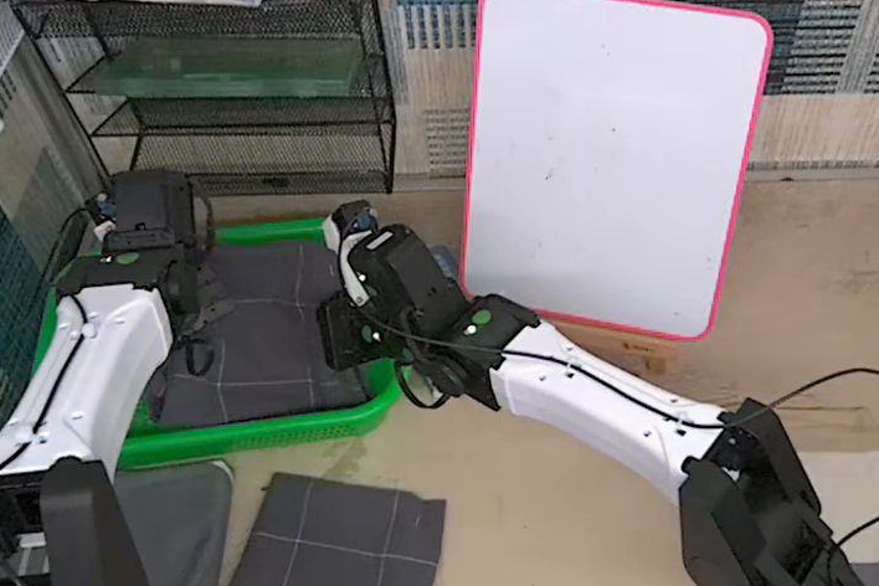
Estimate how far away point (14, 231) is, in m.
1.070
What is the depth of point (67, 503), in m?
0.465
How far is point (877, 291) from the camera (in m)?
1.117
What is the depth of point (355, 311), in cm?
86.2
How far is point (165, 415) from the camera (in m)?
0.885
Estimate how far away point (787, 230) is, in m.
1.187
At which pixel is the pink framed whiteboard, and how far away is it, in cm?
(652, 155), 95.4 cm
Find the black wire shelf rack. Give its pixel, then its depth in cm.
(286, 92), 95.3 cm
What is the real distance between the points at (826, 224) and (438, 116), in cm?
50.9
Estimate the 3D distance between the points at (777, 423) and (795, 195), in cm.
63.1
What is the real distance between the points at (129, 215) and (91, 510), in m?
0.308
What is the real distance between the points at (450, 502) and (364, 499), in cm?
8.5
